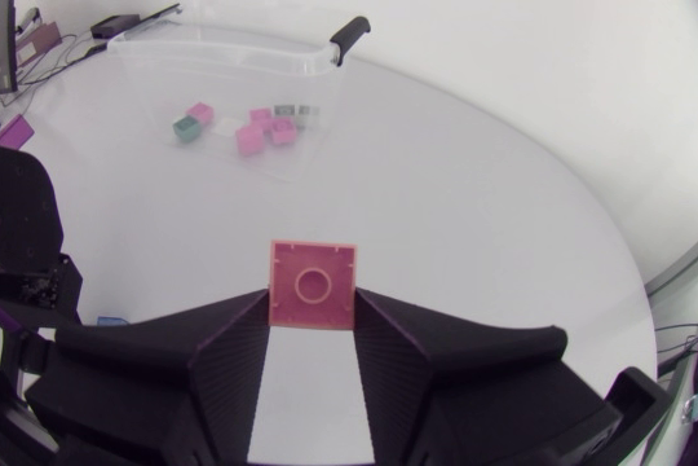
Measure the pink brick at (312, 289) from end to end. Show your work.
Physical size: about 3.0 cm
Opposite edges: (311, 328), (314, 244)
Apparent size = sqrt((314 - 311)^2 + (328 - 244)^2) = 84 px
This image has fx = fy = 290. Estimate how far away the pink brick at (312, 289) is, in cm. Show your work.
Distance = focal length * physical size / apparent size = 290 * 3.0 / 84 = 10.4 cm
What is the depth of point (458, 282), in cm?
29.4
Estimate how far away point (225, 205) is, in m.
0.332
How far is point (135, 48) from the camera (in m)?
0.230
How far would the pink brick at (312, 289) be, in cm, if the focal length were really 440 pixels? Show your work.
Distance = focal length * physical size / apparent size = 440 * 3.0 / 84 = 15.7 cm
